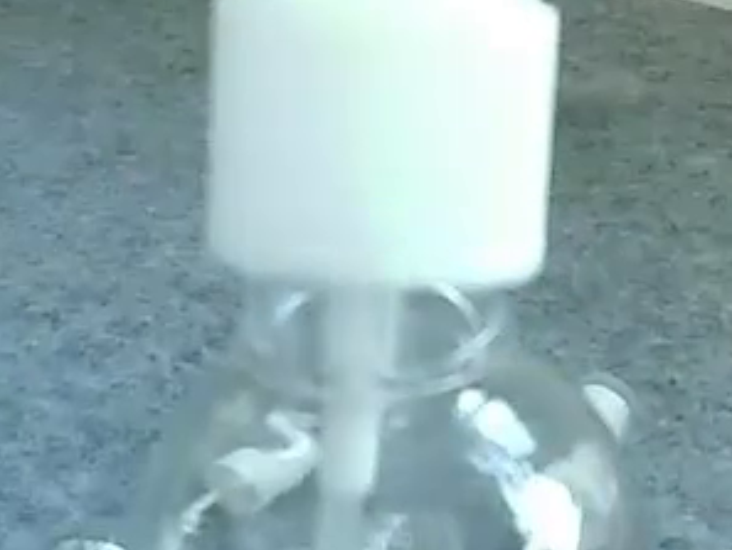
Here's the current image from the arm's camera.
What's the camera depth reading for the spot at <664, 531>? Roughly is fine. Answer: From where the picture was taken, the spot at <664, 531> is about 247 mm away.
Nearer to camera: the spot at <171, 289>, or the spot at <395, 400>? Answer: Between the spot at <171, 289> and the spot at <395, 400>, the one closer to the camera is the spot at <395, 400>.
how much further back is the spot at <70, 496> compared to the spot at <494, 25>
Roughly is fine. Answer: Relative to the camera, the spot at <70, 496> is deeper than the spot at <494, 25> by 188 mm.
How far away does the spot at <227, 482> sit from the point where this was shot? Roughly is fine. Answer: The spot at <227, 482> has a depth from the camera of 89 mm.
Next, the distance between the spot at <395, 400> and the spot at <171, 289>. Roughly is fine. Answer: Taking depth into account, the spot at <395, 400> and the spot at <171, 289> are 251 mm apart.
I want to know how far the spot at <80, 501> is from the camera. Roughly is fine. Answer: Looking through the camera, the spot at <80, 501> is about 264 mm away.
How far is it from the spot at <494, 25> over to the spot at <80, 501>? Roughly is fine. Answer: Between the spot at <494, 25> and the spot at <80, 501>, the distance is 214 mm.
